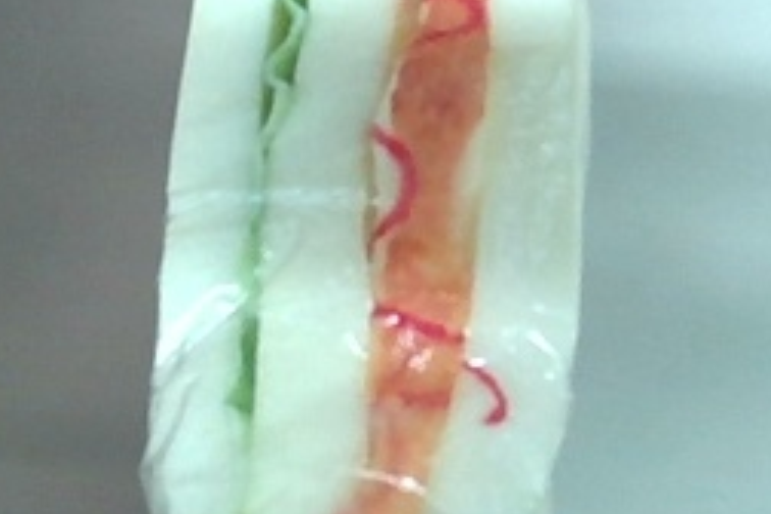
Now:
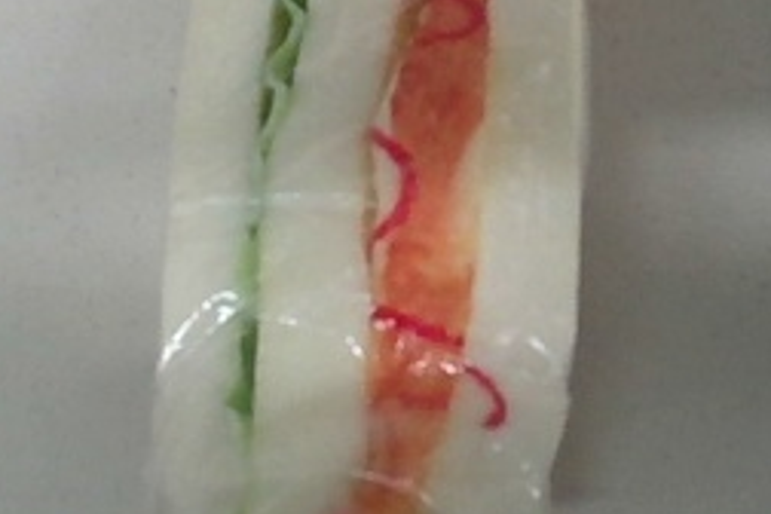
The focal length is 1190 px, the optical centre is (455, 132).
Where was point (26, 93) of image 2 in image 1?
out of view
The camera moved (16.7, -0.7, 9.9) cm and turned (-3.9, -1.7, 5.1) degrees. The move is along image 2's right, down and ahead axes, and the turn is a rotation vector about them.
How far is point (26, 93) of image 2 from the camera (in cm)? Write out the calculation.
Match in image 1: out of view, so can't triangulate
Depth ~ 20.5 cm
